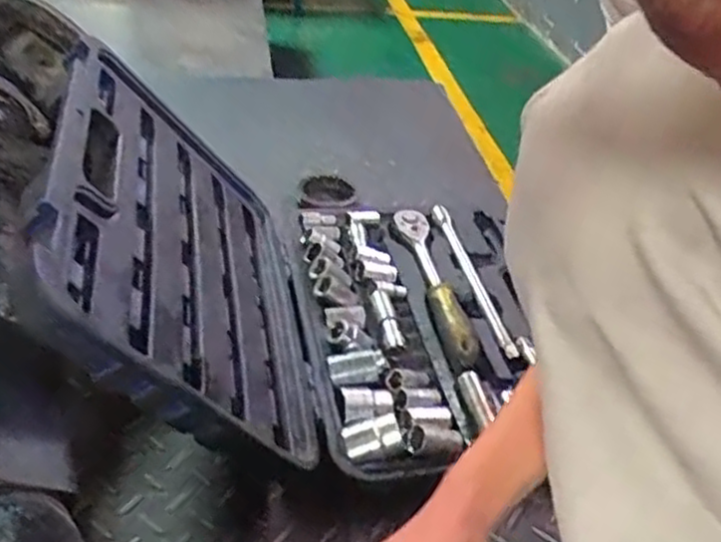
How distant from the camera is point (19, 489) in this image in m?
0.369

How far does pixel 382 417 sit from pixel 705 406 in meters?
0.367

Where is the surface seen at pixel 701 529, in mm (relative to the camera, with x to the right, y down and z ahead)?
(158, 120, 344)

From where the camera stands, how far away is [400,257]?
0.797 m

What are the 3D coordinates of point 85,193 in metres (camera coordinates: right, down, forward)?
(-0.190, -0.053, 0.511)

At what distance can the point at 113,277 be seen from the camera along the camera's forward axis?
503 mm

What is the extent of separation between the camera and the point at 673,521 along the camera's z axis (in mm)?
338

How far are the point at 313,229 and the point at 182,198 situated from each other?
0.169 metres

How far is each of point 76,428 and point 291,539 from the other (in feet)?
0.677

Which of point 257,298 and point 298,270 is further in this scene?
point 298,270

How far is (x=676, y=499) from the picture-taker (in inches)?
12.97

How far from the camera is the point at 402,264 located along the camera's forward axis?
791 millimetres

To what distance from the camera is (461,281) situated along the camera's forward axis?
0.790 metres

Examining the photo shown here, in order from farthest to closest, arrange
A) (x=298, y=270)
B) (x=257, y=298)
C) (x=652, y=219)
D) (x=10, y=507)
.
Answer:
(x=298, y=270) > (x=257, y=298) > (x=10, y=507) > (x=652, y=219)

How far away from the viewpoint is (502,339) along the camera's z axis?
733mm

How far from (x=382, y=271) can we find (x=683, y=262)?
0.554 metres

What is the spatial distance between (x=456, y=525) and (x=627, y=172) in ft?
0.870

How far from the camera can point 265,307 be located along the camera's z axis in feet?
2.307

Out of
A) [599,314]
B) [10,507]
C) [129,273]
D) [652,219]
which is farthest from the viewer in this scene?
[129,273]

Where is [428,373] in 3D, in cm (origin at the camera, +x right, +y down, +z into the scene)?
(6.4, 9.5, 69.0)

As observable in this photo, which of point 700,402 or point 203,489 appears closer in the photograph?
point 700,402

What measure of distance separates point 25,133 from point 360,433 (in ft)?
1.508
